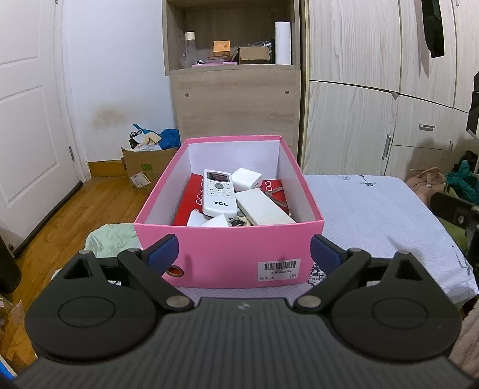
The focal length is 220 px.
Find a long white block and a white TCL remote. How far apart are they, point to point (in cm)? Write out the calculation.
Long white block: at (263, 208), depth ≈ 35.8 cm
White TCL remote: at (217, 192), depth ≈ 37.2 cm
Difference across the image ≈ 7.9 cm
Depth difference = 37.2 − 35.8 = 1.4 cm
Distance = √(difference across the image² + depth difference²) = √(7.9² + 1.4²) = 8.0 cm
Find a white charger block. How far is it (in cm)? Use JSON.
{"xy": [246, 179], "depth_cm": 44.1}
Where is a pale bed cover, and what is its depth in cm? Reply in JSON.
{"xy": [368, 210], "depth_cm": 39.6}
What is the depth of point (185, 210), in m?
0.371
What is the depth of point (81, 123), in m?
1.143
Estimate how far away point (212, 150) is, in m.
0.470
